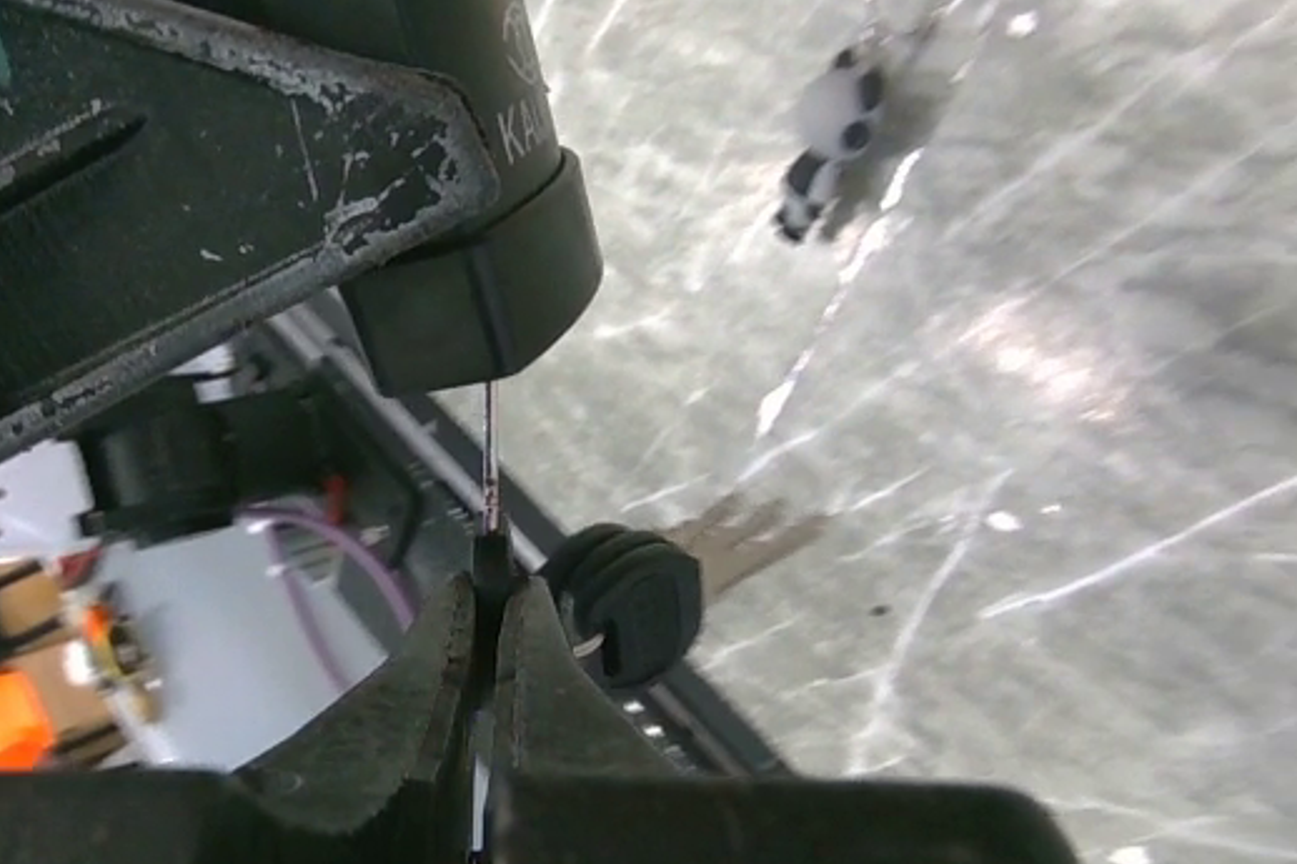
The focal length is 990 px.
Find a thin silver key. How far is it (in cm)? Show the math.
Position in the image: (739, 539)
Edge pixels: (728, 497), (770, 568)
Size in pixels = √((770 − 728)² + (568 − 497)²) = 82 px
True size ≈ 3.1 cm
Depth = focal length × true size / size in pixels = 990 × 3.1 / 82 = 37.4 cm
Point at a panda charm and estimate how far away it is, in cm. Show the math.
Position in the image: (845, 101)
Edge pixels: (788, 240), (865, 47)
Size in pixels = √((865 − 788)² + (240 − 47)²) = 208 px
True size ≈ 6.1 cm
Depth = focal length × true size / size in pixels = 990 × 6.1 / 208 = 29.0 cm
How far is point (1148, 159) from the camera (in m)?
0.25
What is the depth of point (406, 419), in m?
0.53
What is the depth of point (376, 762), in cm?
7.9
